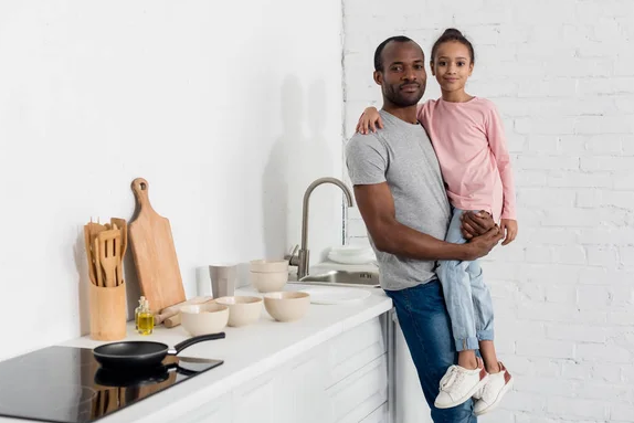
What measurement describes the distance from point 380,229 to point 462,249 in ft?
0.86

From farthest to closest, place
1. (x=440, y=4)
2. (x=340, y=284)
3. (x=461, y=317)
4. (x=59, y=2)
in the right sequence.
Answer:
(x=440, y=4), (x=340, y=284), (x=461, y=317), (x=59, y=2)

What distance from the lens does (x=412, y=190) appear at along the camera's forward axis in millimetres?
2612

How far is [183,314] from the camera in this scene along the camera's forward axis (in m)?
2.09

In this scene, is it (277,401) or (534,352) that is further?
(534,352)

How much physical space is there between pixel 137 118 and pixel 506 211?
1.26m

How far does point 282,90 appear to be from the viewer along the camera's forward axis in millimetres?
3229

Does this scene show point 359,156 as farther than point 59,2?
Yes

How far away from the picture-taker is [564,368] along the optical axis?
11.6 ft

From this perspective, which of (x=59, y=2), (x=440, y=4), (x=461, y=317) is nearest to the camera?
(x=59, y=2)

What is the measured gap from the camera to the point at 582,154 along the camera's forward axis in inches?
135

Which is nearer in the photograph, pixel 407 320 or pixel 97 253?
pixel 97 253

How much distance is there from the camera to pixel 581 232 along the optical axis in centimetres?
346

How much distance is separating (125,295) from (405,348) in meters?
1.22

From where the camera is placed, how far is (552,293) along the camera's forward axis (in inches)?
138

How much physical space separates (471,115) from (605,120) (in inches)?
38.0

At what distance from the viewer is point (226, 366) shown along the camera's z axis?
1867mm

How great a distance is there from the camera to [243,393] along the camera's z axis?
1940 mm

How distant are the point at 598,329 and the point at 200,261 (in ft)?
5.87

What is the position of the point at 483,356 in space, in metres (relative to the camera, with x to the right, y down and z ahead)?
(0.54, 0.47, 2.66)

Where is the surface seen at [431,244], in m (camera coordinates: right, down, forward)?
(0.35, 0.10, 2.53)

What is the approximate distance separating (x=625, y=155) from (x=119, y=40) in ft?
7.09

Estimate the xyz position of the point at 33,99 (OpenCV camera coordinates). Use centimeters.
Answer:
(-67, -27, 194)
